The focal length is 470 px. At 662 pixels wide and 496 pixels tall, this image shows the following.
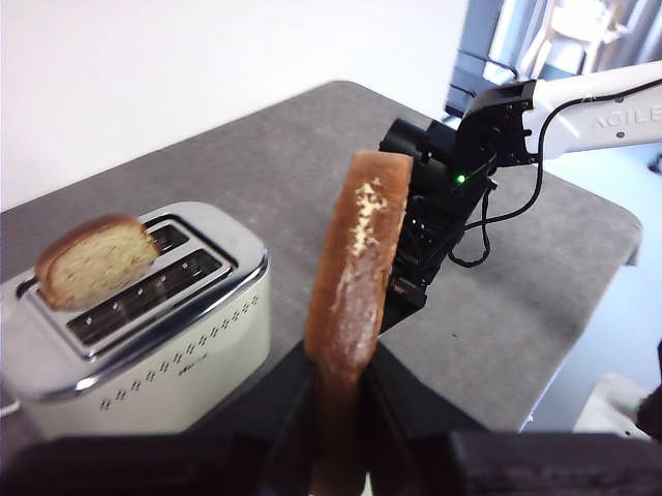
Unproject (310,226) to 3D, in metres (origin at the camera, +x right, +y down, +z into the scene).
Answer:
(-0.048, -0.037, 0.798)

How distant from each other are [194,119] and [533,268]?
27.30 inches

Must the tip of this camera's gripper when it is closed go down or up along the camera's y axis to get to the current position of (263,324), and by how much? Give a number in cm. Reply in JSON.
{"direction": "down", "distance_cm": 6.0}

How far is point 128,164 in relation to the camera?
879 millimetres

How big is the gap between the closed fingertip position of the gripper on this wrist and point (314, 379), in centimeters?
2.7

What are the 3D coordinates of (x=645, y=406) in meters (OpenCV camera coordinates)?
(0.369, 0.190, 0.566)

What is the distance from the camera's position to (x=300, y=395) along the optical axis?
93mm

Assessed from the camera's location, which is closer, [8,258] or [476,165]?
[476,165]

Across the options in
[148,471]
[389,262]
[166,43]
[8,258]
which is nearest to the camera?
[148,471]

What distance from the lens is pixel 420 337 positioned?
0.646 metres

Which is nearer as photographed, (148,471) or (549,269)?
(148,471)

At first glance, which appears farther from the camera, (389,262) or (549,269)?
(549,269)

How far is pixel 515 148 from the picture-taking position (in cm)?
44.0

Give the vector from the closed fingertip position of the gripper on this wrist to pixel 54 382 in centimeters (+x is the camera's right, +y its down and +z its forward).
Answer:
(-21.9, 7.7, 23.1)

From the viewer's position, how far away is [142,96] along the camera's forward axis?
83.4 centimetres

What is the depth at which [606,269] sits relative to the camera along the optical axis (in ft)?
2.570

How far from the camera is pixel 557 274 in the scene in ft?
2.498

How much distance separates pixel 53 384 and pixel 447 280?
0.536 metres

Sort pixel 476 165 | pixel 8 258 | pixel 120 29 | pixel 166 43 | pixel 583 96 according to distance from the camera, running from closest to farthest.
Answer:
pixel 583 96, pixel 476 165, pixel 8 258, pixel 120 29, pixel 166 43

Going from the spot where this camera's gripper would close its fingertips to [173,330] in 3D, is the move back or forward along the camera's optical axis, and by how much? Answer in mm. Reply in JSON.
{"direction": "forward", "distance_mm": 275}

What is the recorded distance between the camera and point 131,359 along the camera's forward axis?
15.21 inches

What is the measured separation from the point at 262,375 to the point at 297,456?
0.509 meters

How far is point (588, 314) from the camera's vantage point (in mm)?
704

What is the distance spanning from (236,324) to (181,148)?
0.576 m

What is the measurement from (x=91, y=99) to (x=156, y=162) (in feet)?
0.519

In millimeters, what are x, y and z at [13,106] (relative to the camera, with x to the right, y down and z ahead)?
(-476, -208, 689)

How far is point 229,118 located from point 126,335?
71.0 centimetres
